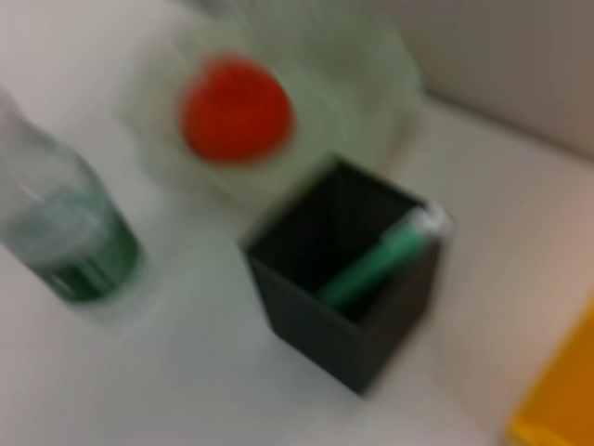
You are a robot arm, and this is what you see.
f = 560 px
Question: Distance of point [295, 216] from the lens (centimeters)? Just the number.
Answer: 29

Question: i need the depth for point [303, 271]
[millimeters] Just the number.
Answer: 332

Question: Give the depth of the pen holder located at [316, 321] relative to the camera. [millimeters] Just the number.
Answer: 270

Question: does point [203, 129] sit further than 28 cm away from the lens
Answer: Yes.

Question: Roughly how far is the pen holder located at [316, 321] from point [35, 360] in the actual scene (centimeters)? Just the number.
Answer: 19

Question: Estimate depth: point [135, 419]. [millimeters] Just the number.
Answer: 323

